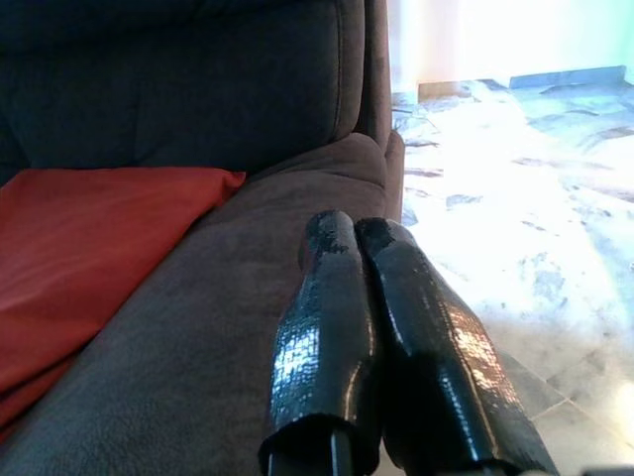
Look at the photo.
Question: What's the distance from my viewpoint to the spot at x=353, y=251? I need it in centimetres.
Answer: 7 centimetres

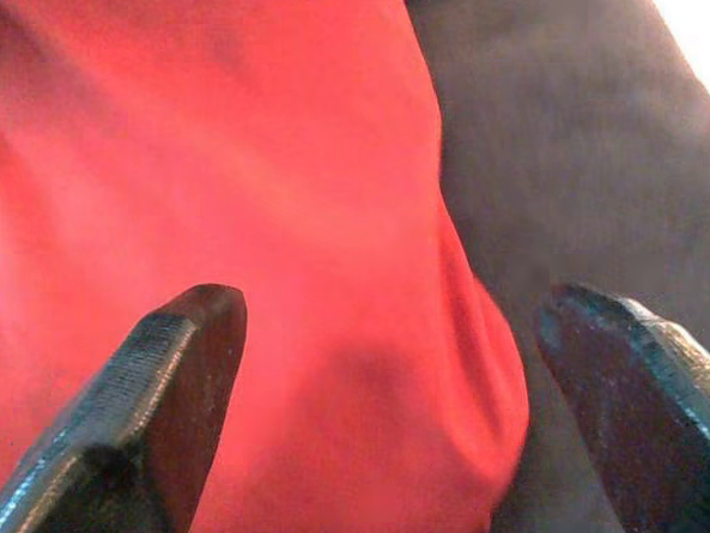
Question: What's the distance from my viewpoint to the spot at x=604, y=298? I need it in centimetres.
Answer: 8 centimetres

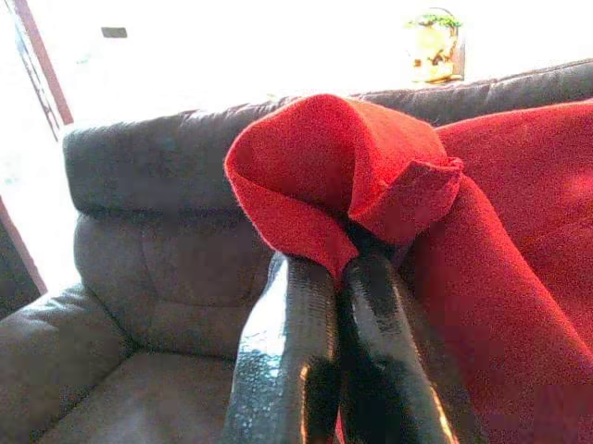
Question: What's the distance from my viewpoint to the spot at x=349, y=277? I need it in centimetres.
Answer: 7 centimetres

